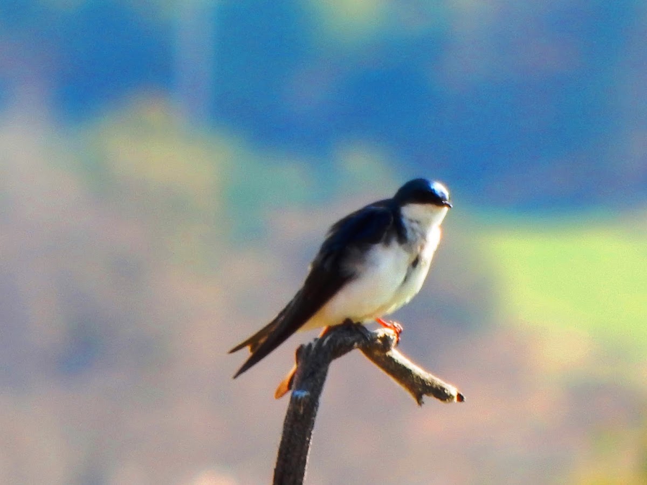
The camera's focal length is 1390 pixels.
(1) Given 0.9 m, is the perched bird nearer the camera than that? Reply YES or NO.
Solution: YES.
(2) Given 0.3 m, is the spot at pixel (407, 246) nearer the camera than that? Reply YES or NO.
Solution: NO.
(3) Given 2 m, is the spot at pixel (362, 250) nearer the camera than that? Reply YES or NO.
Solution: YES.
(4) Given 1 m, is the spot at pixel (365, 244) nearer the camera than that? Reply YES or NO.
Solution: YES.
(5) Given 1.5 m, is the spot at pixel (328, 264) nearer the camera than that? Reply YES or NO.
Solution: YES.
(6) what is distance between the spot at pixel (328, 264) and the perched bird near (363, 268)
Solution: 0.017 m.
